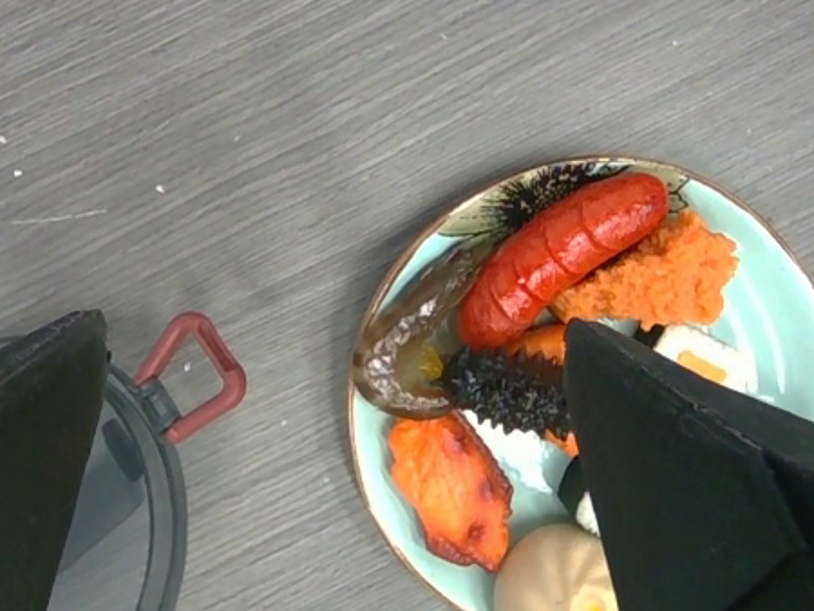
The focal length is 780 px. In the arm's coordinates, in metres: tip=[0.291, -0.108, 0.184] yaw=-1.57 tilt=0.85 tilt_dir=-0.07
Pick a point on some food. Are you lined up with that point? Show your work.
Food: pixel (456, 488)
Spot straight below the gripper: (310, 273)
Gap right in the image ≈ 0.055 m
Gap up in the image ≈ -0.082 m
Image right, in the arm's axes = (cos(yaw), sin(yaw)) = (cos(-1.57), sin(-1.57)) = (0.001, -1.000)
Image up, in the arm's axes = (-sin(yaw), cos(yaw)) = (1.000, 0.001)
Move = gap right × image right + gap up × image up = 0.055 × (0.001, -1.000) + (-0.082) × (1.000, 0.001) = (-0.082, -0.055) m
New position = tip + move = (0.291, -0.108) + (-0.082, -0.055) = (0.209, -0.163) m
Length of the move = √((-0.082)² + (-0.055)²) = 0.099 m
Lined up (within 0.02 m)? 0.099 ≥ 0.02, so no
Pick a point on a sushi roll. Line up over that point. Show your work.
Sushi roll: pixel (711, 353)
Spot straight below the gripper: (310, 273)
Gap right in the image ≈ 0.154 m
Gap up in the image ≈ -0.031 m
Image right, in the arm's axes = (cos(yaw), sin(yaw)) = (cos(-1.57), sin(-1.57)) = (0.001, -1.000)
Image up, in the arm's axes = (-sin(yaw), cos(yaw)) = (1.000, 0.001)
Move = gap right × image right + gap up × image up = 0.154 × (0.001, -1.000) + (-0.031) × (1.000, 0.001) = (-0.031, -0.154) m
New position = tip + move = (0.291, -0.108) + (-0.031, -0.154) = (0.260, -0.262) m
Length of the move = √((-0.031)² + (-0.154)²) = 0.157 m
Lined up to begin with (within 0.02 m)? 0.157 ≥ 0.02, so no
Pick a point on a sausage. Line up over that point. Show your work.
Sausage: pixel (594, 225)
Spot straight below the gripper: (310, 273)
Gap right in the image ≈ 0.103 m
Gap up in the image ≈ 0.019 m
Image right, in the arm's axes = (cos(yaw), sin(yaw)) = (cos(-1.57), sin(-1.57)) = (0.001, -1.000)
Image up, in the arm's axes = (-sin(yaw), cos(yaw)) = (1.000, 0.001)
Move = gap right × image right + gap up × image up = 0.103 × (0.001, -1.000) + 0.019 × (1.000, 0.001) = (0.019, -0.103) m
New position = tip + move = (0.291, -0.108) + (0.019, -0.103) = (0.310, -0.211) m
Length of the move = √(0.019² + (-0.103)²) = 0.105 m
Lined up to begin with (within 0.02 m)? 0.105 ≥ 0.02, so no
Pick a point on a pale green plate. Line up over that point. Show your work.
Pale green plate: pixel (771, 324)
Spot straight below the gripper: (310, 273)
Gap right in the image ≈ 0.187 m
Gap up in the image ≈ -0.022 m
Image right, in the arm's axes = (cos(yaw), sin(yaw)) = (cos(-1.57), sin(-1.57)) = (0.001, -1.000)
Image up, in the arm's axes = (-sin(yaw), cos(yaw)) = (1.000, 0.001)
Move = gap right × image right + gap up × image up = 0.187 × (0.001, -1.000) + (-0.022) × (1.000, 0.001) = (-0.022, -0.187) m
New position = tip + move = (0.291, -0.108) + (-0.022, -0.187) = (0.269, -0.295) m
Length of the move = √((-0.022)² + (-0.187)²) = 0.188 m
Lined up to begin with (within 0.02 m)? 0.188 ≥ 0.02, so no
